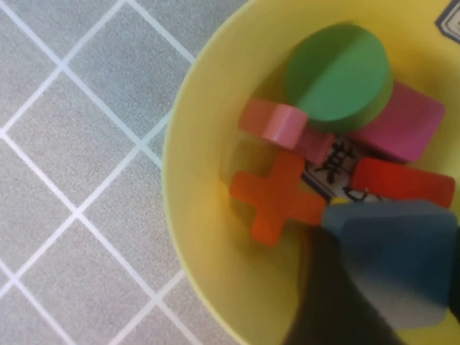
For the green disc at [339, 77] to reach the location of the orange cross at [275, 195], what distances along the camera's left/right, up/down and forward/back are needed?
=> left: 20 mm, down: 39 mm and forward: 10 mm
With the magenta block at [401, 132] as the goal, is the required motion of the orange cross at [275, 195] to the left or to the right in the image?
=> right
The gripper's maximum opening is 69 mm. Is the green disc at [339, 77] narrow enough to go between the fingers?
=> yes
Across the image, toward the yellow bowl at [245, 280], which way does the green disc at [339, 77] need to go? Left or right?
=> left
